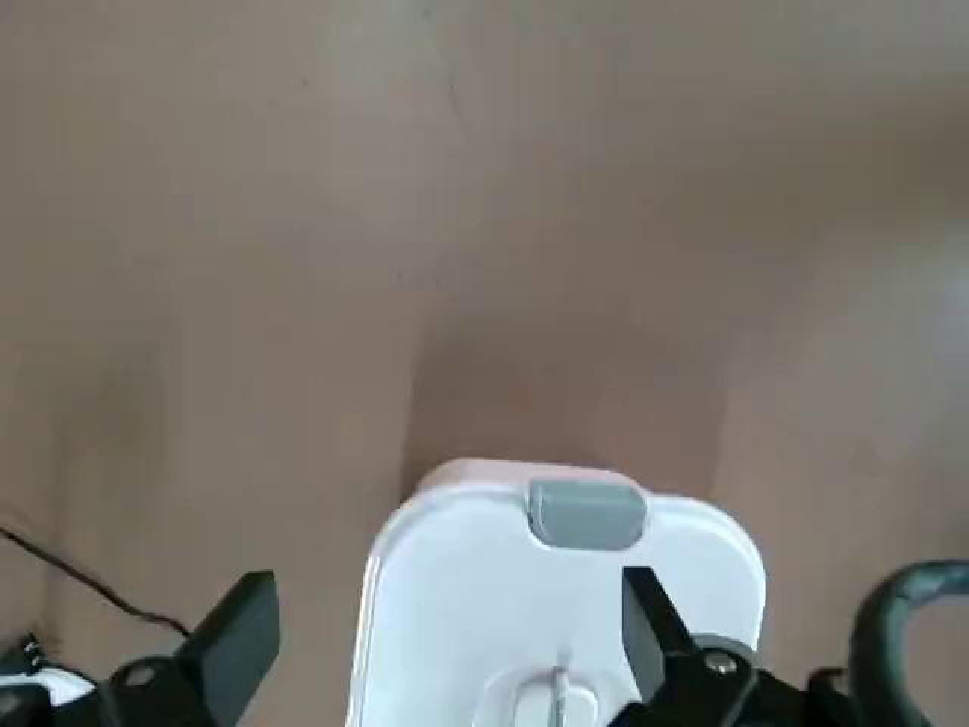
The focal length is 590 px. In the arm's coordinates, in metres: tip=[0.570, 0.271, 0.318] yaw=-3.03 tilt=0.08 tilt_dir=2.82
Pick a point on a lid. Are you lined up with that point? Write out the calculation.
Lid: pixel (485, 608)
Going straight down, the gripper lands at: (448, 377)
Gap right in the picture: about 0.018 m
Gap up in the picture: about -0.103 m
Picture right, in the arm's axes = (cos(yaw), sin(yaw)) = (cos(-3.03), sin(-3.03)) = (-0.994, -0.111)
Picture up, in the arm's axes = (-sin(yaw), cos(yaw)) = (0.111, -0.994)
Move = gap right * picture right + gap up * picture up = 0.018 * (-0.994, -0.111) + (-0.103) * (0.111, -0.994) = (-0.029, 0.100) m
New position = tip + move = (0.570, 0.271) + (-0.029, 0.100) = (0.541, 0.371) m
Length of the move = sqrt((-0.029)^2 + 0.100^2) = 0.104 m
Lined up (within 0.02 m)? 0.104 >= 0.02, so no
